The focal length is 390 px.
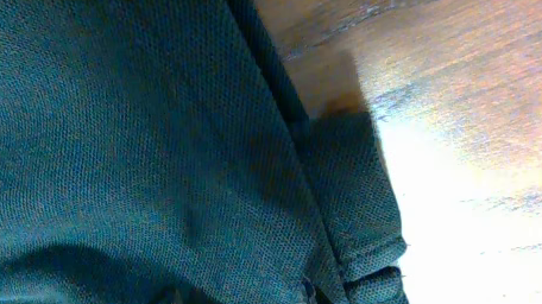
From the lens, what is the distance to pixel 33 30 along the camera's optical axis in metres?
0.080

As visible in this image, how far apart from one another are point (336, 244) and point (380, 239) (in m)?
0.012

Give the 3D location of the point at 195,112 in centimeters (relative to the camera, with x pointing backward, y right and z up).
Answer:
(-8.9, -1.8, 0.9)

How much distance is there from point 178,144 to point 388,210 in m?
0.055

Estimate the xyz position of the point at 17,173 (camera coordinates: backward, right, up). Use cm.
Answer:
(-9.5, -6.7, -0.6)

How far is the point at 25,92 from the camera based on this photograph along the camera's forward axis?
0.284 feet

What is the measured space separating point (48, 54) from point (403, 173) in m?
0.088

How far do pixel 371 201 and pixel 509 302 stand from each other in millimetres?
61

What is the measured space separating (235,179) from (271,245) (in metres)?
0.019

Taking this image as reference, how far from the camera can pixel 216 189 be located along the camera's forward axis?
0.094 m

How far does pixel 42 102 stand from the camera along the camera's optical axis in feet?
0.287

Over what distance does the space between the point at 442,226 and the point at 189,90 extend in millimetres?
76

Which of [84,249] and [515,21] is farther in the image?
[84,249]

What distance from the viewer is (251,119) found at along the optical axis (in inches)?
3.48

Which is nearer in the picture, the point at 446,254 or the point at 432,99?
the point at 432,99

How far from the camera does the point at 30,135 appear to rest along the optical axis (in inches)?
3.62

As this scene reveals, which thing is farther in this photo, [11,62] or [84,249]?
[84,249]

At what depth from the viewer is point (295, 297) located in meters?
0.100

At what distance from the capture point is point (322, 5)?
8.2 cm

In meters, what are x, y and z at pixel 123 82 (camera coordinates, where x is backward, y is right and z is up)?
(-0.085, -0.033, 0.016)

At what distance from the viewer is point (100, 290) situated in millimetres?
106
